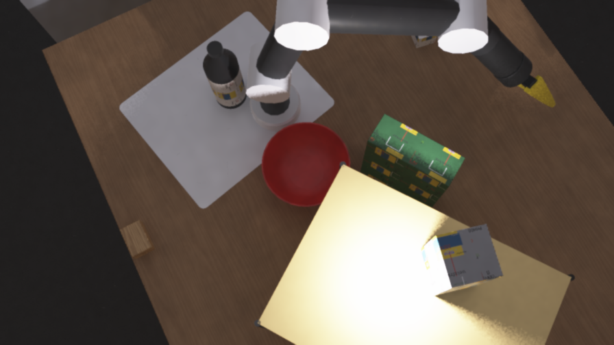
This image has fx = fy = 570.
Which sits closer to the camera, the block at [137, 239] or the box at [409, 161], in this frame? Reply in plain English.
Answer: Should be the box.
So is pixel [275, 192] further from the camera than 0.6 metres, would you say? Answer yes or no.
Answer: yes
When you look at this picture and think about how far things are from the camera, which would you say is nearer, pixel [8, 69] or the bowl at [303, 163]? Reply in plain English.
Answer: The bowl at [303, 163] sits closer.
quick check: pixel [299, 97] or pixel [14, 212] closer to cam? Reply in plain English.
Answer: Pixel [299, 97].
Pixel [579, 148]: how much farther than pixel [449, 27]? No need to be exact. Reply in plain English.
Answer: Roughly 0.3 metres farther from the camera.
what depth is the bottle at [224, 76] at
No need to be exact. Reply in plain English.
Answer: It's about 1.1 metres away.
Please determine how far apart the bottle at [224, 76] and the box at [409, 161] are. No need to be exact. Reply in plain English.
Answer: Around 0.4 metres, point to point.
